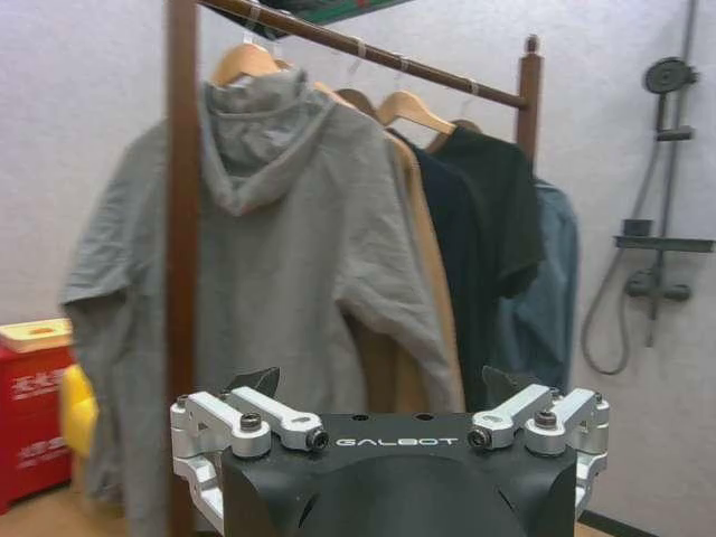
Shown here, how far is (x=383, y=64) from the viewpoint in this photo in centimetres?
75.0

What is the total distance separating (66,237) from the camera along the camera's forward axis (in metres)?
1.79

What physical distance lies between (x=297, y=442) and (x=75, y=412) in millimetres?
1728

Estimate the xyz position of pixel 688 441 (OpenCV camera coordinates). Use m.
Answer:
(1.136, 0.580, 1.508)

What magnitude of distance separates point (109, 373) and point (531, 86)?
39.27 inches

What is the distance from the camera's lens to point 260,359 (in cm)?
60.2

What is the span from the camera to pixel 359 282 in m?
0.52

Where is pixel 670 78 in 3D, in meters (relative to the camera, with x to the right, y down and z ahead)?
(0.957, -0.601, 1.346)

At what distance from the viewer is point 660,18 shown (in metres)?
1.51

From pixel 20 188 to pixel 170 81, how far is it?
1.52 m

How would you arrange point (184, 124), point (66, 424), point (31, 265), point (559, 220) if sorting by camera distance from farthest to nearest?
point (31, 265) > point (66, 424) > point (559, 220) > point (184, 124)

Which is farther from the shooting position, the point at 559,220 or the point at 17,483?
the point at 17,483

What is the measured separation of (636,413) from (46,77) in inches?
101.24

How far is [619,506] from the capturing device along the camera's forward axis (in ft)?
5.37

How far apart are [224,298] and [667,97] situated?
1533mm

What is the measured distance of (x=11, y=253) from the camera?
5.397 feet

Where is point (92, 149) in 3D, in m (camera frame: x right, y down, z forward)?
(-1.136, -0.528, 1.853)

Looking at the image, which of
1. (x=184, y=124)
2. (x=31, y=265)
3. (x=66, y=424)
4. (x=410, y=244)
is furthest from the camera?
(x=31, y=265)

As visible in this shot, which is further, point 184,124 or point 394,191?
point 184,124

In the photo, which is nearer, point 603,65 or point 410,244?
point 410,244

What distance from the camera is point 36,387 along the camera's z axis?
61.59 inches

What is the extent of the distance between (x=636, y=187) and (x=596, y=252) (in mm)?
263

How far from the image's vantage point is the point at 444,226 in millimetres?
722
